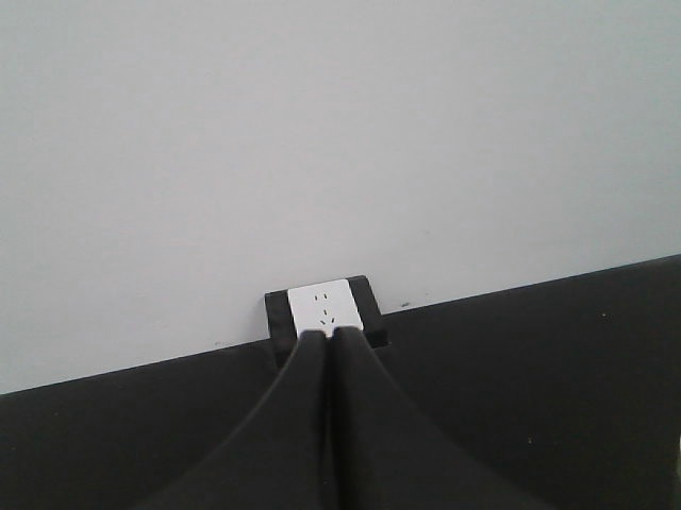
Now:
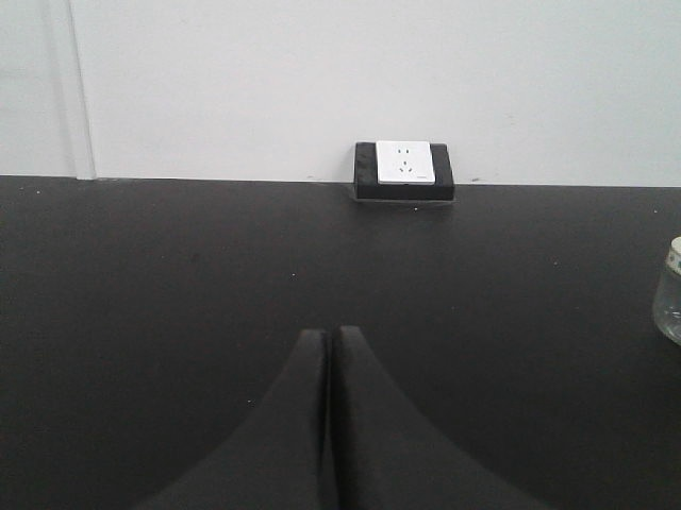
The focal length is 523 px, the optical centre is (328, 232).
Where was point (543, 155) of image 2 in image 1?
[470, 264]
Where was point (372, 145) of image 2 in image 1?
[284, 295]
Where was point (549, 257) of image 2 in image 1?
[519, 427]
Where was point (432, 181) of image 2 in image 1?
[360, 328]
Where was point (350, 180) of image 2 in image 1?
[266, 336]
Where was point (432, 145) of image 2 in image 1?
[350, 280]
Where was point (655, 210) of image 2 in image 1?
[603, 311]
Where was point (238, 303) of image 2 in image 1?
out of view
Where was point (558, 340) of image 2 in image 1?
out of view
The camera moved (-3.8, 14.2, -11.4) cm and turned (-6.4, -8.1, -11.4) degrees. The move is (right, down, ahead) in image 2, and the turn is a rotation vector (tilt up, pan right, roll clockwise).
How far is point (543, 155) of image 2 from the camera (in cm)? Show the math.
Same point in image 1: (470, 264)
Lens distortion: small
Without the rotation = (470, 264) rotated by (6.4, 8.1, 11.4) degrees = (548, 242)
Disparity in y = 242 − 155 = 87 px
Pixels from centre = 242 − 232 = 10 px
Depth = (focal length × move down − pixels from centre × move ahead) / disparity = (523 × 14.2 − 10 × (-11.4)) / 87 = (7426.6 − (-114)) / 87 = 7540.6 / 87 = 86.7 cm
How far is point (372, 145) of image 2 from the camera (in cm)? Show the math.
Same point in image 1: (284, 295)
Lens distortion: small
Without the rotation = (284, 295) rotated by (6.4, 8.1, 11.4) degrees = (352, 234)
Disparity in y = 234 − 145 = 89 px
Pixels from centre = 234 − 232 = 2 px
Depth = (focal length × move down − pixels from centre × move ahead) / disparity = (523 × 14.2 − 2 × (-11.4)) / 89 = (7426.6 − (-22.8)) / 89 = 7449.4 / 89 = 83.7 cm
